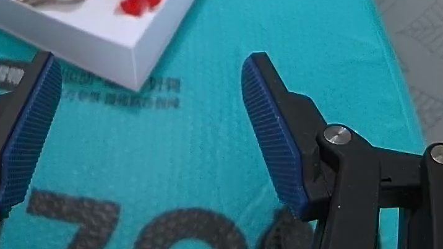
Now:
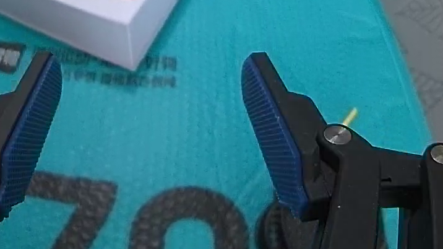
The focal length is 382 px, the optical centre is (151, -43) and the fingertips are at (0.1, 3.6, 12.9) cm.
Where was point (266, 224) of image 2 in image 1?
[267, 244]
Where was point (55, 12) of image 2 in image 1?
[59, 31]
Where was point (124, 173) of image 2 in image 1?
[127, 193]
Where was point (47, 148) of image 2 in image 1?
[49, 159]
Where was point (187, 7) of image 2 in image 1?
[191, 27]
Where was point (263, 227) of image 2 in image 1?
[263, 247]
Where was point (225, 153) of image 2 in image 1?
[227, 176]
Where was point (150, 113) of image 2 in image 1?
[153, 134]
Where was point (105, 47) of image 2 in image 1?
[109, 68]
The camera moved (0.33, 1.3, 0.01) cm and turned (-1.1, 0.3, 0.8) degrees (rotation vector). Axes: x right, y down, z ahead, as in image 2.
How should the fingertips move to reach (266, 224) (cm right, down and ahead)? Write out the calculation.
Match in image 1: (267, 244)
Lens distortion: too large to triangulate
Estimated depth ≈ 20.9 cm
Right of the camera ≈ 8.0 cm
Down from the camera ≈ 18.4 cm
From the fingertips = (right, down, depth) - fingertips = (8.0, 18.4, 20.9) - (0.1, 3.6, 12.9) = (7.9, 14.8, 8.0) cm
Between the fingers? no
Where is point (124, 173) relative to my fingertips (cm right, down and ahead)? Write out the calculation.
Match in image 1: (127, 193)
Lens distortion: too large to triangulate
Estimated depth ≈ 24.8 cm
Right of the camera ≈ -2.0 cm
Down from the camera ≈ 15.8 cm
From the fingertips = (right, down, depth) - fingertips = (-2.0, 15.8, 24.8) - (0.1, 3.6, 12.9) = (-2.1, 12.2, 11.9) cm
Between the fingers? no
